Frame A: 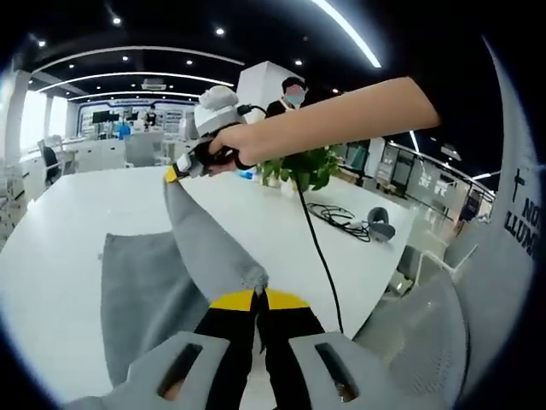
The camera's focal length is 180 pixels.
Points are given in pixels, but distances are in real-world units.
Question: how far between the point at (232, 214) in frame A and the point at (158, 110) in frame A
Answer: 254.1 in

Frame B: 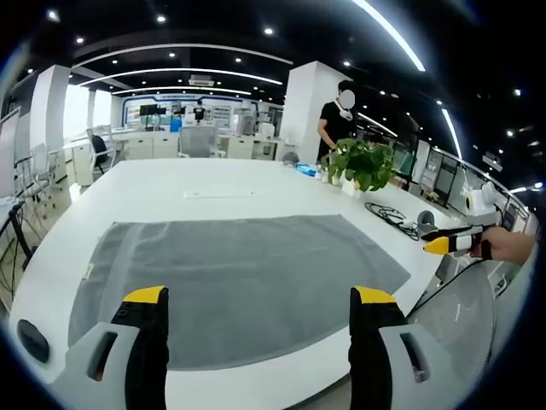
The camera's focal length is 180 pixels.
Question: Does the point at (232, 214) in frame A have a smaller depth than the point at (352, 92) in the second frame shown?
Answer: yes

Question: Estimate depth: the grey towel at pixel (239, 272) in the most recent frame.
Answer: 12.0 in

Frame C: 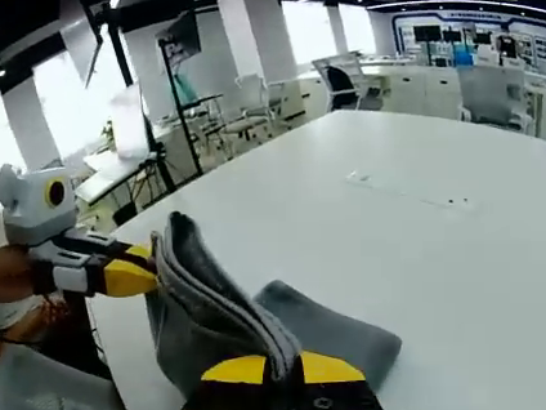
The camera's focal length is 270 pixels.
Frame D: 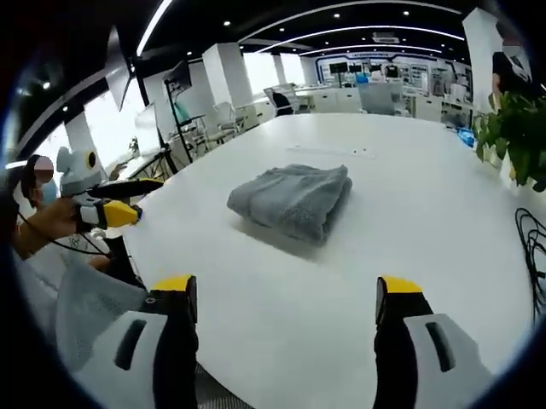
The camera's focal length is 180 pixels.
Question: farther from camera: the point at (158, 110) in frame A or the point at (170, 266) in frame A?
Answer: the point at (158, 110) in frame A

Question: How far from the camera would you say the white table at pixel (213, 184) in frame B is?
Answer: 26.5 in

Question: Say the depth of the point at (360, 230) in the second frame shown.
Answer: 20.8 in

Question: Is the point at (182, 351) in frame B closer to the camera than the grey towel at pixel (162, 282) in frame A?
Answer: yes

